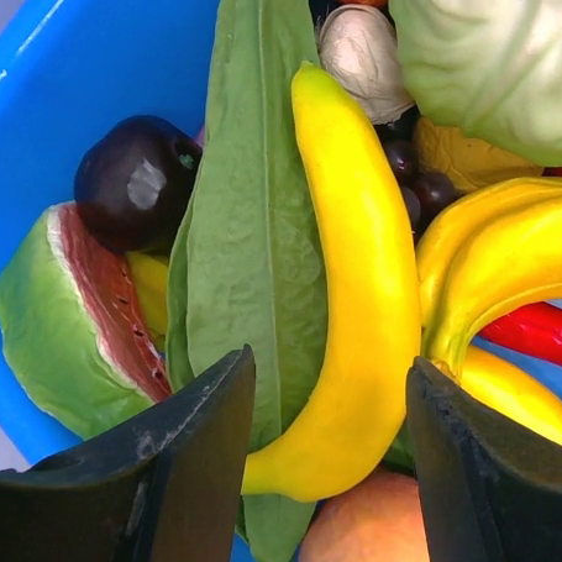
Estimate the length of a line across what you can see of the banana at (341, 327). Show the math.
Actual size ≈ 13.3 cm
Edges: (321, 498), (367, 119)
Apparent size = √((367 − 321)² + (498 − 119)²) = 382 px
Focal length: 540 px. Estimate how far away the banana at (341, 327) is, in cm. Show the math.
Depth = focal length × actual size / apparent size = 540 × 13.3 / 382 = 18.8 cm
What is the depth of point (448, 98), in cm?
16.3
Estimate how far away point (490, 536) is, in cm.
7.4
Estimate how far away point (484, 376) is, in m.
0.24
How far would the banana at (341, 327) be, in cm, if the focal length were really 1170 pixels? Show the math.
Depth = focal length × actual size / apparent size = 1170 × 13.3 / 382 = 40.7 cm
